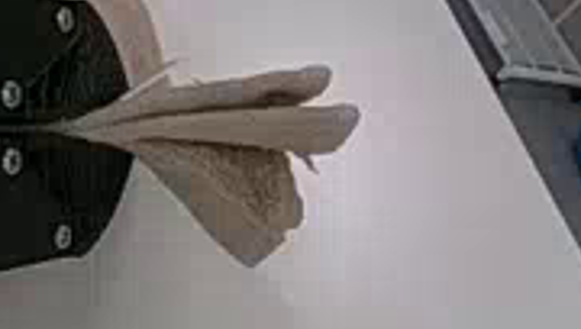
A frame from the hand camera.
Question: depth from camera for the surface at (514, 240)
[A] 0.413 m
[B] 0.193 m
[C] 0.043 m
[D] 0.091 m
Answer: [A] 0.413 m

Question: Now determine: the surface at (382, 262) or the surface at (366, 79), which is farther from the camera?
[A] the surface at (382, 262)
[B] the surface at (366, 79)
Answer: [B] the surface at (366, 79)

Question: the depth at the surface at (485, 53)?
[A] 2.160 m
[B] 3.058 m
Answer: [A] 2.160 m

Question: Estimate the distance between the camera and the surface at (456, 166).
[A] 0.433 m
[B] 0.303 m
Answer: [A] 0.433 m

